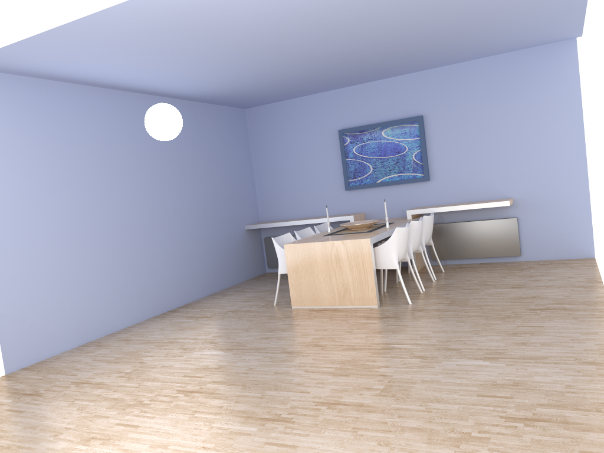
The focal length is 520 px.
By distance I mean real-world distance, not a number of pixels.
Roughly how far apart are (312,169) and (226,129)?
1.45m

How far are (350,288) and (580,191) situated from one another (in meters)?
3.30

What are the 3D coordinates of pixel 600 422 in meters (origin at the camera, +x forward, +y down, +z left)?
(2.54, 0.95, -1.45)

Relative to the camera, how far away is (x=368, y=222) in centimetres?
663

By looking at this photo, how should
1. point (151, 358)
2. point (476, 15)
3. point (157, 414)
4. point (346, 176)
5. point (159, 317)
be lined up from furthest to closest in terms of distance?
point (346, 176) → point (159, 317) → point (476, 15) → point (151, 358) → point (157, 414)

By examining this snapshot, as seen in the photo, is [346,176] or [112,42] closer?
[112,42]

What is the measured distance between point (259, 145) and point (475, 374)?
5.87m

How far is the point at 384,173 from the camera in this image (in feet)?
24.6

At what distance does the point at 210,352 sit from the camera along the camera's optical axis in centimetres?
452

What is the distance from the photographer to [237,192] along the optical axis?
8.09 meters

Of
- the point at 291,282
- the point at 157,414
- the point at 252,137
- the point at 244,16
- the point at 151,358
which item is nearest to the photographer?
the point at 157,414

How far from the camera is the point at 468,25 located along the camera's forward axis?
203 inches

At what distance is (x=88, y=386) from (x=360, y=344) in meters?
2.15

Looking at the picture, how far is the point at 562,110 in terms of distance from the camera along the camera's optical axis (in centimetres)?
647

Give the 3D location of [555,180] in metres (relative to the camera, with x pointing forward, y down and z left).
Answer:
(6.60, -0.58, -3.19)

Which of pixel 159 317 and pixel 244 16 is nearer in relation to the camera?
pixel 244 16

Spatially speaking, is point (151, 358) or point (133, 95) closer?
point (151, 358)

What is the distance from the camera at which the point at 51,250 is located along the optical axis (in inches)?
201

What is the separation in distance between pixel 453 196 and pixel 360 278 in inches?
98.0

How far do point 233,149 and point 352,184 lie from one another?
6.31ft

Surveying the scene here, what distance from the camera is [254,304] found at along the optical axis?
6.26 metres

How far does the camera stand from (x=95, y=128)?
572 centimetres

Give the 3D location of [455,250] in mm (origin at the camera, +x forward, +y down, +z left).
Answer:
(7174, 328, -2107)
